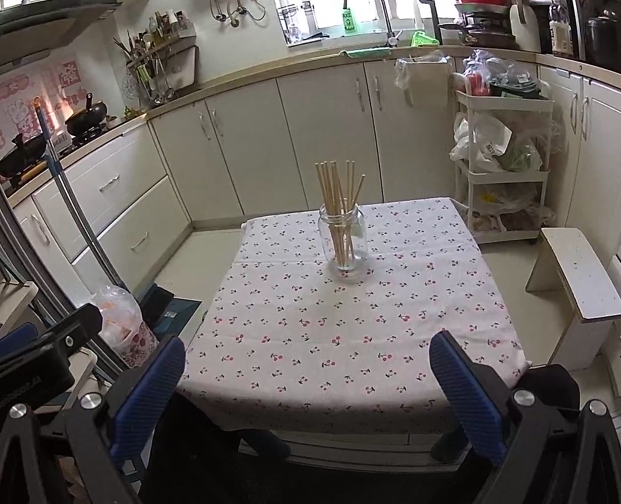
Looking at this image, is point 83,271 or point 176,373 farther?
point 83,271

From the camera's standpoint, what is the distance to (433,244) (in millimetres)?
565

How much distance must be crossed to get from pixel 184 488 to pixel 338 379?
0.285m

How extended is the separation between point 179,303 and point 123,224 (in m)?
0.479

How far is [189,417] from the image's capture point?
42.3 centimetres

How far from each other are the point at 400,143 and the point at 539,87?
0.649m

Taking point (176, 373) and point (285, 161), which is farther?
point (285, 161)

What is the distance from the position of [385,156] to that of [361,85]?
1.074 feet

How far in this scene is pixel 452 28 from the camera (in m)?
0.821

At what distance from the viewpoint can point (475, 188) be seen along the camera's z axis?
3.401 ft

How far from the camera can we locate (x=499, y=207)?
1.016 m

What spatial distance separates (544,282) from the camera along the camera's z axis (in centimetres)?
82.9

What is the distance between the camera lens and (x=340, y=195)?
0.539m

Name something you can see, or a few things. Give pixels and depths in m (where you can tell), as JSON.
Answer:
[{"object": "cloth", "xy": [330, 331], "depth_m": 0.454}, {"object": "white stool", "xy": [575, 287]}]

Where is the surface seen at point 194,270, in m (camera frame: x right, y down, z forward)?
(-0.586, 0.091, 1.449)

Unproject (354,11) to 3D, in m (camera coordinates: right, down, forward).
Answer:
(0.258, -1.380, 1.311)

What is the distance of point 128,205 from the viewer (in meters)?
1.264

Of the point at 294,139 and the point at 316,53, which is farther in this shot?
the point at 316,53
